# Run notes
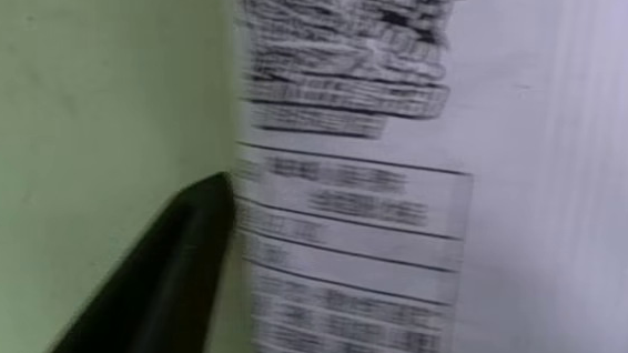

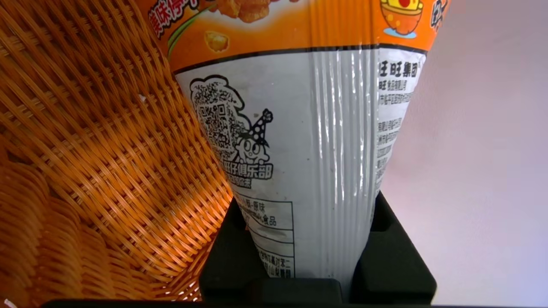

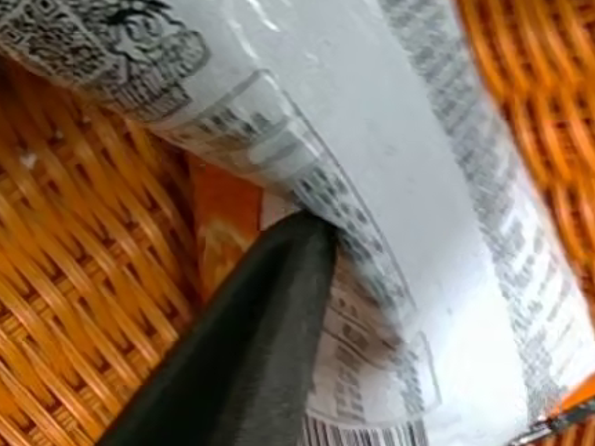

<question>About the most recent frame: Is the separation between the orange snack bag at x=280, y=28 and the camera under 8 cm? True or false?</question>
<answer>false</answer>
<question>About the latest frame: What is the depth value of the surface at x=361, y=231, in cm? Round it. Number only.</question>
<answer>15</answer>
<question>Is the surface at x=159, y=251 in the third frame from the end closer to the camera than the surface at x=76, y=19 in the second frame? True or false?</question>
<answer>true</answer>
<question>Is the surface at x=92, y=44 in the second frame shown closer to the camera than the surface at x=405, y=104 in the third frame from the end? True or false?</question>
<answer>false</answer>
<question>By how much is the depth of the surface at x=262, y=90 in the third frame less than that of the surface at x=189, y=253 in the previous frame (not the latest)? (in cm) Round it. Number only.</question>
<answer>9</answer>
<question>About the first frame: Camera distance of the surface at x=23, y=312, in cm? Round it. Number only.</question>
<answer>14</answer>
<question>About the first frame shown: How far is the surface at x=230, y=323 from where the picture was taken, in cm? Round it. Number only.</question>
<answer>13</answer>
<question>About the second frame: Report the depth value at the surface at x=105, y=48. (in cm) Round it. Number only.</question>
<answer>15</answer>
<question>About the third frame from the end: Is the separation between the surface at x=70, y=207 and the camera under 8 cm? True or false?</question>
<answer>false</answer>
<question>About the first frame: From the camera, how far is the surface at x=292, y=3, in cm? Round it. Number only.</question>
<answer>7</answer>
